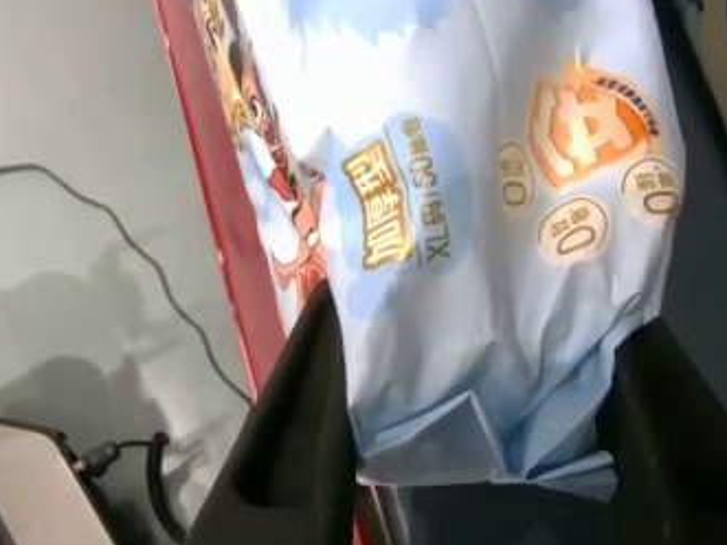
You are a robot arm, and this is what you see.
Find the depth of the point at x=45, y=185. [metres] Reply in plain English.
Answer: The point at x=45, y=185 has a depth from the camera of 1.164m.
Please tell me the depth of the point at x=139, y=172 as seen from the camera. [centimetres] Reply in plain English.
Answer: Along the camera's viewing axis, the point at x=139, y=172 is 116.4cm out.
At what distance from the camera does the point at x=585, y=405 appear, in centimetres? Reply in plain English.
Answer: The point at x=585, y=405 has a depth from the camera of 9.8cm.
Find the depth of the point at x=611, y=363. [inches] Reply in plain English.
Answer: In this image, the depth of the point at x=611, y=363 is roughly 3.8in.
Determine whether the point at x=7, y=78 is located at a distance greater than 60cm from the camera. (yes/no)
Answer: Yes.
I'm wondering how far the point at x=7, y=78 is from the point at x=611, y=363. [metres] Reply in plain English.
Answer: In the real scene, the point at x=611, y=363 and the point at x=7, y=78 are separated by 1.319m, point to point.
